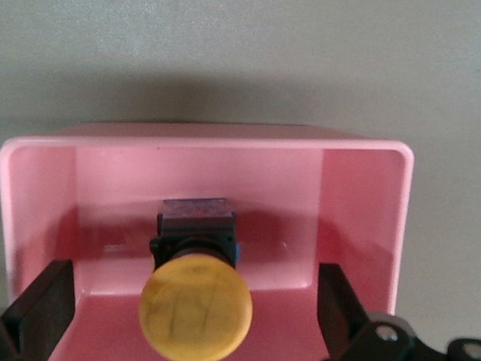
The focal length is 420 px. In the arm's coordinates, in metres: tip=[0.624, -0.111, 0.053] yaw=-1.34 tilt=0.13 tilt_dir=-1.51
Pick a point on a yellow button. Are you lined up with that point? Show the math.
Yellow button: pixel (197, 305)
Spot straight below the gripper: (199, 273)
Gap right in the picture: about -0.002 m
Gap up in the picture: about 0.003 m
Picture right, in the arm's axes = (cos(yaw), sin(yaw)) = (cos(-1.34), sin(-1.34)) = (0.229, -0.973)
Picture up, in the arm's axes = (-sin(yaw), cos(yaw)) = (0.973, 0.229)
Move = gap right * picture right + gap up * picture up = -0.002 * (0.229, -0.973) + 0.003 * (0.973, 0.229) = (0.002, 0.003) m
Goal = tip + move = (0.624, -0.111) + (0.002, 0.003) = (0.626, -0.108) m
Length of the move = sqrt(0.002^2 + 0.003^2) = 0.004 m
Lined up (within 0.02 m)? 0.004 < 0.02, so yes
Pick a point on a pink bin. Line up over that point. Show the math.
Pink bin: pixel (316, 195)
Spot straight below the gripper: (199, 273)
Gap right in the picture: about 0.067 m
Gap up in the picture: about 0.011 m
Picture right, in the arm's axes = (cos(yaw), sin(yaw)) = (cos(-1.34), sin(-1.34)) = (0.229, -0.973)
Picture up, in the arm's axes = (-sin(yaw), cos(yaw)) = (0.973, 0.229)
Move = gap right * picture right + gap up * picture up = 0.067 * (0.229, -0.973) + 0.011 * (0.973, 0.229) = (0.026, -0.063) m
Goal = tip + move = (0.624, -0.111) + (0.026, -0.063) = (0.650, -0.174) m
Length of the move = sqrt(0.026^2 + (-0.063)^2) = 0.068 m
Already lined up (within 0.02 m)? 0.068 >= 0.02, so no
